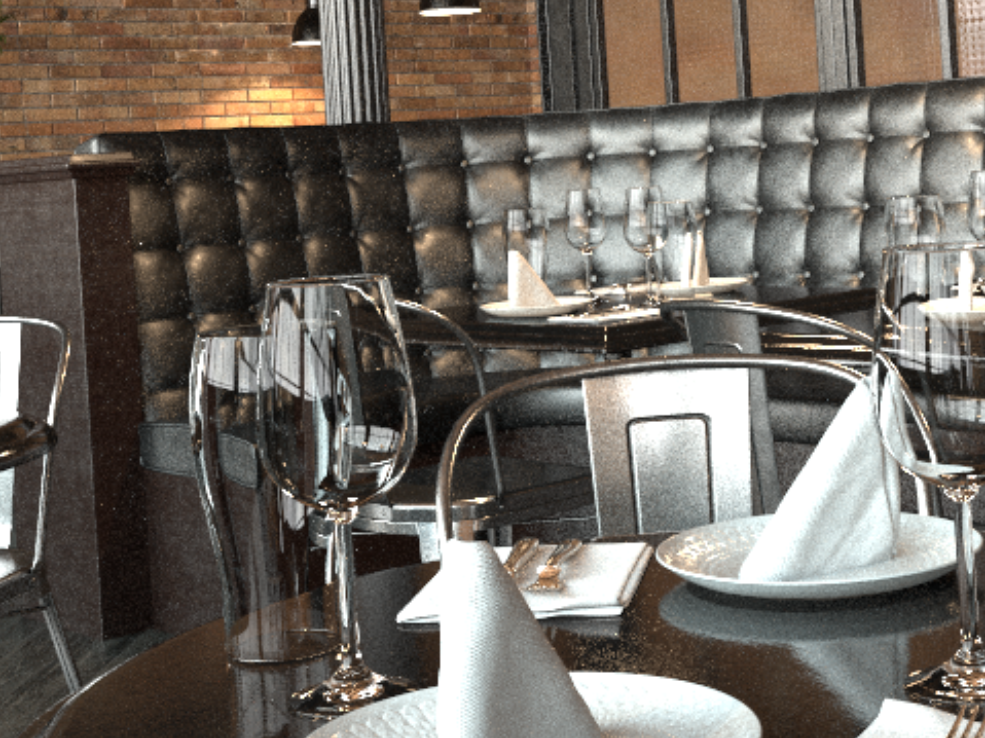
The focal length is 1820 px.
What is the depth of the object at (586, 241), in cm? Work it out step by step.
Endpoints: (585, 189), (585, 290)
Actual span ~ 21.7 cm
Span in the image = 290 - 189 = 101 px
Depth = focal length * actual span / span in the image = 1820 * 21.7 / 101 = 391.0 cm
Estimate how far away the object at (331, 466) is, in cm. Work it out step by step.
Endpoints: (336, 275), (336, 716)
Actual span ~ 25.6 cm
Span in the image = 716 - 275 = 441 px
Depth = focal length * actual span / span in the image = 1820 * 25.6 / 441 = 105.7 cm
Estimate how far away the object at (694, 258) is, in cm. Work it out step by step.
Endpoints: (648, 282), (749, 282)
Actual span ~ 22.4 cm
Span in the image = 749 - 648 = 101 px
Depth = focal length * actual span / span in the image = 1820 * 22.4 / 101 = 403.6 cm
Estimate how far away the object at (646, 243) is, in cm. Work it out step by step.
Endpoints: (649, 185), (649, 302)
Actual span ~ 23.7 cm
Span in the image = 302 - 185 = 117 px
Depth = focal length * actual span / span in the image = 1820 * 23.7 / 117 = 368.7 cm
